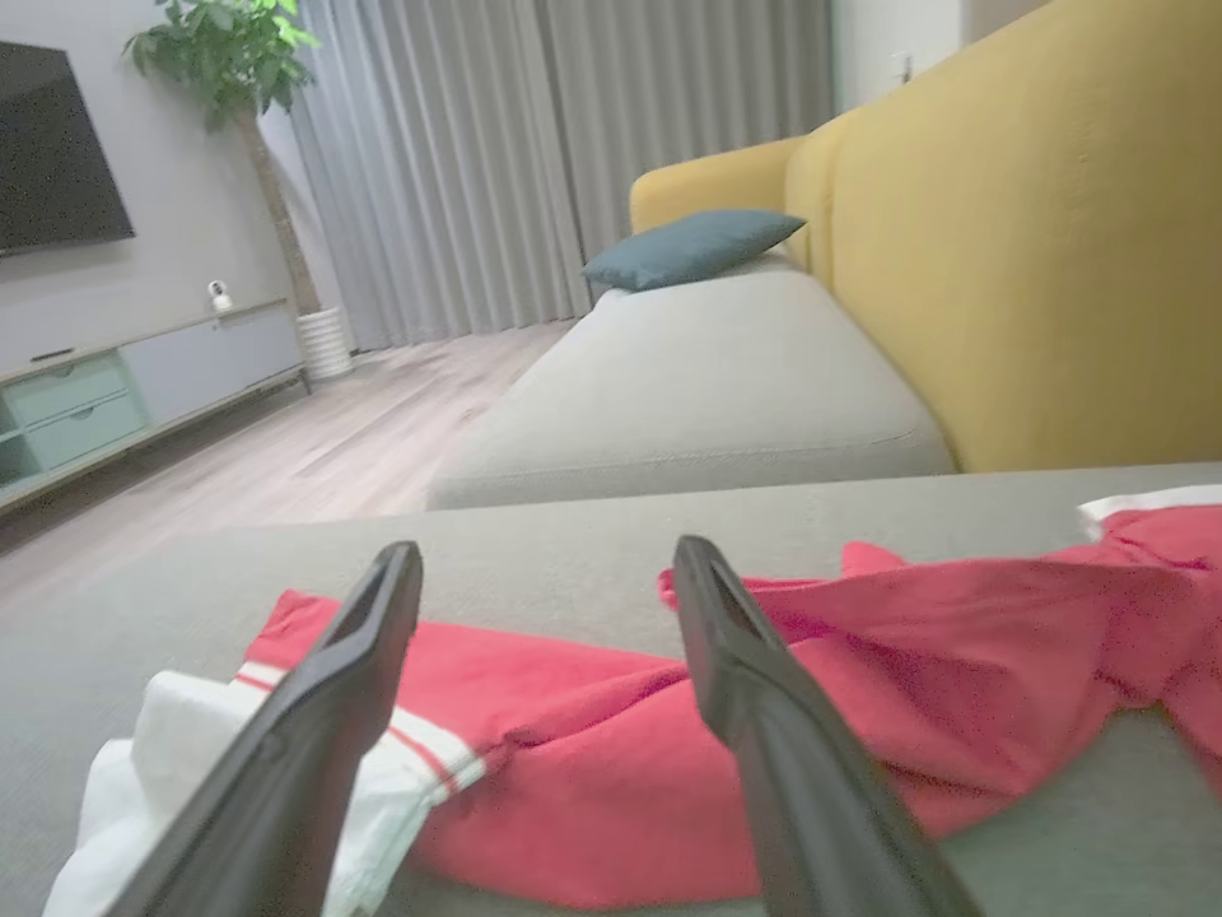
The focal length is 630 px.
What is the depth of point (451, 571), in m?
0.40
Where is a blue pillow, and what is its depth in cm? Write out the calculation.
Location: (705, 243)
Opposite edges: (599, 282), (784, 215)
Size in the image = √((784 − 599)² + (282 − 215)²) = 197 px
Real size ≈ 51.4 cm
Distance from the camera = focal length × real size / size in the image = 630 × 51.4 / 197 = 164.4 cm
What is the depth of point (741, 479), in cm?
60.6
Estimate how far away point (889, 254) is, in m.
0.85
